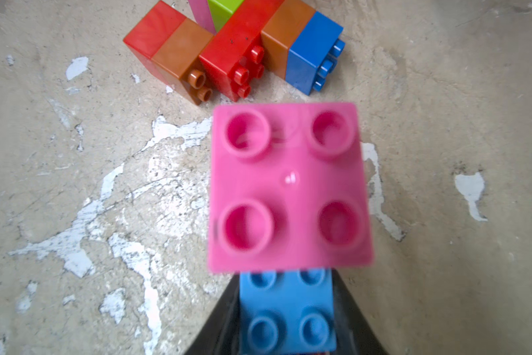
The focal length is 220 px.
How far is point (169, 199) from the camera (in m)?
0.14
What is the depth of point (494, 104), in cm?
16.4
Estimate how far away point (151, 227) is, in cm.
13.1
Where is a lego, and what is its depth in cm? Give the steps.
Pixel: (286, 301)
Edges: (240, 314), (333, 310)
Span in pixels = sqrt((333 - 240)**2 + (314 - 310)**2) = 93 px
Real span ~ 3.0 cm
Distance from the camera = focal length * real span / span in pixels = 220 * 3.0 / 93 = 7.1 cm
